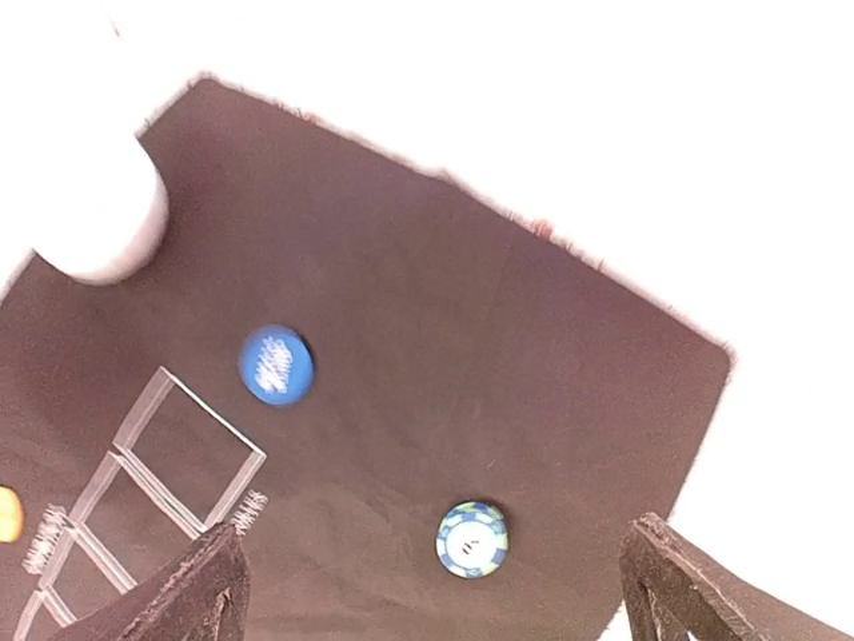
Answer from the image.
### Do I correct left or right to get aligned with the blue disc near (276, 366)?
Left, as far as I can tell.

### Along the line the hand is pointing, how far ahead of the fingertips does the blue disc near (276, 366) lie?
Estimated 20.0 cm.

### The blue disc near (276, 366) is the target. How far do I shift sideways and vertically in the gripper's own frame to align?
It's 10.7 cm to the left and 7.3 cm down.

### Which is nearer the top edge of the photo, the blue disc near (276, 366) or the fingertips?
The blue disc near (276, 366) is nearer the top of the photo than the fingertips.

